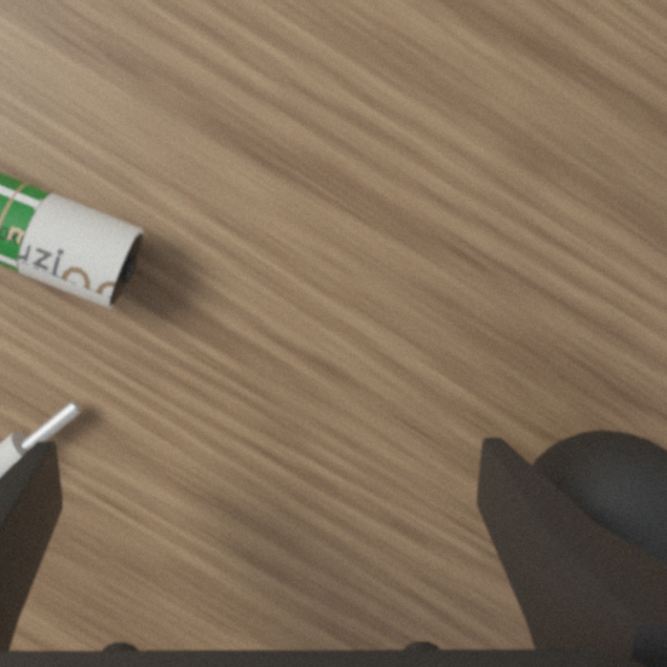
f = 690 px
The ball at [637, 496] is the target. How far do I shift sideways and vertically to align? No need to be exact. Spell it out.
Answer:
eight centimetres to the right / one centimetre down
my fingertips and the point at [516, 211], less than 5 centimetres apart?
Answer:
no
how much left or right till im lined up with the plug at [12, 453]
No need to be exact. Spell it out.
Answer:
six centimetres to the left
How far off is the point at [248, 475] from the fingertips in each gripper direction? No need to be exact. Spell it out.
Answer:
zero centimetres to the left / three centimetres down / four centimetres forward
